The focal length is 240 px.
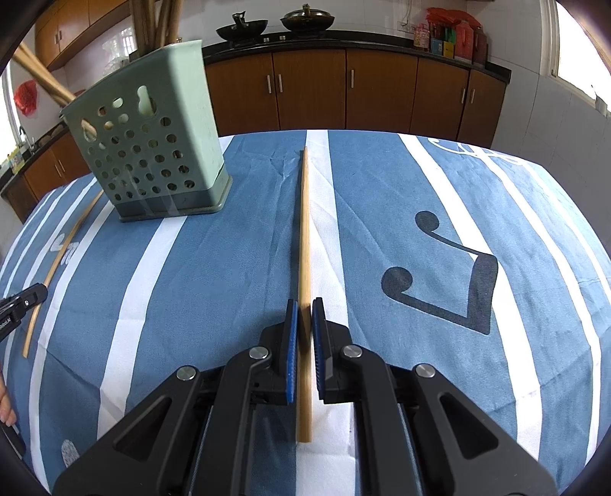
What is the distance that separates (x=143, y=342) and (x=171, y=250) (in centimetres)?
7.6

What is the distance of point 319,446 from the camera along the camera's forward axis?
0.08m

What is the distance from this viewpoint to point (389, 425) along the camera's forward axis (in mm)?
45

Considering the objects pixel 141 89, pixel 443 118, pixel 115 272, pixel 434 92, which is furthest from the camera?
pixel 443 118

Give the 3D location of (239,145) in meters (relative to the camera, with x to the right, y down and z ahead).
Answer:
(-0.085, -0.132, 0.276)

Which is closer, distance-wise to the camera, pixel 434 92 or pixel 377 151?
pixel 377 151

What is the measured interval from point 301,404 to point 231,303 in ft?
0.24

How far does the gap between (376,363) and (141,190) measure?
21.9cm

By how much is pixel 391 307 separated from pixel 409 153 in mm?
213

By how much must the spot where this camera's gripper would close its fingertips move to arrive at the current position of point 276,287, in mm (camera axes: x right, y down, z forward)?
(-19, -12, 13)

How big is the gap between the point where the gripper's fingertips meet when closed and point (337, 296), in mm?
20

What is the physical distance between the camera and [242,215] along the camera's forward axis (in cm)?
18.7

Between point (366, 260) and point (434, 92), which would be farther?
point (434, 92)

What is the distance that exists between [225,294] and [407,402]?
4.62 inches

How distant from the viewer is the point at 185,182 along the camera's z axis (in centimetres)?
17.1

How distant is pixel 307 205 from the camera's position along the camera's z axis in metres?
0.18

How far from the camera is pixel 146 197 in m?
0.18

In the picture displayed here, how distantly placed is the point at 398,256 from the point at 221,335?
12.4 centimetres

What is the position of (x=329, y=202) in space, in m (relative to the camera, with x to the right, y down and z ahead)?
(0.020, -0.038, 0.193)

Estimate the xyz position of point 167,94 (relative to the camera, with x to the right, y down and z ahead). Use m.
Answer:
(-0.089, -0.099, 0.109)

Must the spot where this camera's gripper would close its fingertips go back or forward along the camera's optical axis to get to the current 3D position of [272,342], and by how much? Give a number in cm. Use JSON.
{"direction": "back", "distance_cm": 3.9}

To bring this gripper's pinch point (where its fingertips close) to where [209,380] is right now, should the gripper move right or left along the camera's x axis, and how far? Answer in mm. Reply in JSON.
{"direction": "left", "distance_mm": 35}

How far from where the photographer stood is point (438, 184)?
0.21 m

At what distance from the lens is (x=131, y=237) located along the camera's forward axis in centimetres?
18.0

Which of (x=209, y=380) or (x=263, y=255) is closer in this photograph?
(x=209, y=380)

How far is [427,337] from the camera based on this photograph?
11.4 centimetres

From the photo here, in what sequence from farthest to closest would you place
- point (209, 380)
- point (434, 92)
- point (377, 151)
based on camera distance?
point (434, 92)
point (377, 151)
point (209, 380)
